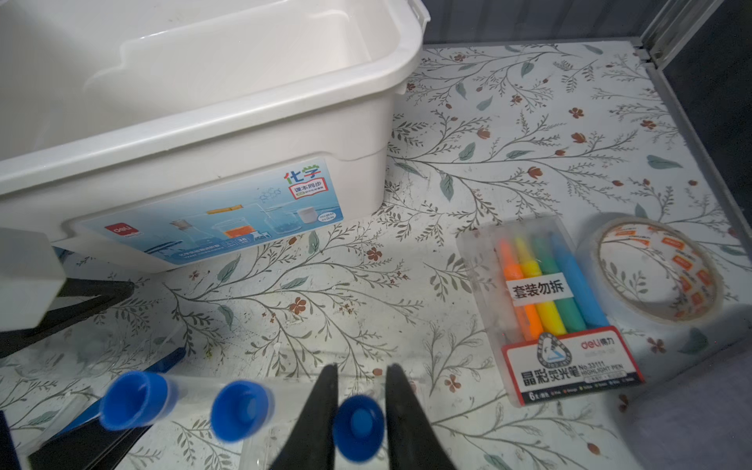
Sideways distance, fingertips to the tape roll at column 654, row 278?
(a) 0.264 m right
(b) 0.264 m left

a

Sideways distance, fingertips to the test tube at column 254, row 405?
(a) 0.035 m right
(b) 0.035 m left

b

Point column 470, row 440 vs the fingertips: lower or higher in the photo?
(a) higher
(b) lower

b

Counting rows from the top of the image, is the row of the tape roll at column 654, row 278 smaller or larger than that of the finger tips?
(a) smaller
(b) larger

a

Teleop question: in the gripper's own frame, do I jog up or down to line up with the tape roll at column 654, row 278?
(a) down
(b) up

a

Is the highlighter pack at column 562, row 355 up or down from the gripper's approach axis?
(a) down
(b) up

a

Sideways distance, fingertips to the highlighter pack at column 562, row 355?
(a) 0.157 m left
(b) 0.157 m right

b

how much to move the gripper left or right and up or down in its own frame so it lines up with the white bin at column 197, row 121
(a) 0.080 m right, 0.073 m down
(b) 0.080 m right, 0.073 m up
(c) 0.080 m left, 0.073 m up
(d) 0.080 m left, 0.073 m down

c

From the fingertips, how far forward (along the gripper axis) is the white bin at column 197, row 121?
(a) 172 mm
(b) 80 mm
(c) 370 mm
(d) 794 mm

b

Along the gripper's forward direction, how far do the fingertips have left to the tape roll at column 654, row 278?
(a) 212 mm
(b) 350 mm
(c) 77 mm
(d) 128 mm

d

